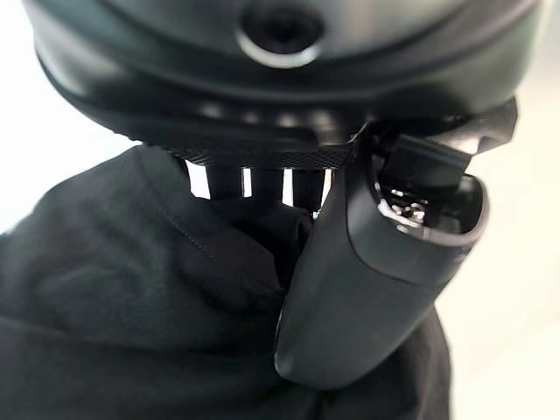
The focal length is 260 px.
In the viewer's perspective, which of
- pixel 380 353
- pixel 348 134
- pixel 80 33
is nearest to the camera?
pixel 80 33

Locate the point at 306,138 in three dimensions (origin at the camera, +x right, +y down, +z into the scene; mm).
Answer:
(3, -20, 64)

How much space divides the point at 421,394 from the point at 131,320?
0.412 ft

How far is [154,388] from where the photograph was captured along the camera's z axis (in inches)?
4.15

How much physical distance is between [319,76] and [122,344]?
0.12 m

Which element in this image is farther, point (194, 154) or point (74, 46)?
point (194, 154)

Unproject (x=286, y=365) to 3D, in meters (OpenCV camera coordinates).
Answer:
(-0.002, 0.054, 0.099)

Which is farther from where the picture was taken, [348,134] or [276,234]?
[276,234]

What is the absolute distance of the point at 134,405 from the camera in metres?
0.10

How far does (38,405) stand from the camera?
4.12 inches

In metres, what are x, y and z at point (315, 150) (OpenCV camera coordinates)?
(0.006, -0.019, 0.071)

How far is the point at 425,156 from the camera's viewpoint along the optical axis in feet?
0.20

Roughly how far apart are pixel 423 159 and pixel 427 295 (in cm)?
3.4

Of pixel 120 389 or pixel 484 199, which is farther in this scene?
pixel 120 389

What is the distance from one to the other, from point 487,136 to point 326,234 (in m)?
0.04

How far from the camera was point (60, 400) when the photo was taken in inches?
4.15

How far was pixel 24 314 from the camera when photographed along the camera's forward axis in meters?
0.12

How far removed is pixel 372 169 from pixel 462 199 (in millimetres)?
25

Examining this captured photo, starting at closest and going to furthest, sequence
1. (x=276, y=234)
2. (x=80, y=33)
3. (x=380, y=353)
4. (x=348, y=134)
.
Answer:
1. (x=80, y=33)
2. (x=348, y=134)
3. (x=380, y=353)
4. (x=276, y=234)

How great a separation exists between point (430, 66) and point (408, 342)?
112 millimetres

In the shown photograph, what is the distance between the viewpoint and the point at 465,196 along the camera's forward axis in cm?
6.7

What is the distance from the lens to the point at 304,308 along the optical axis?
0.09 m

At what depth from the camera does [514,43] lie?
0.144 ft
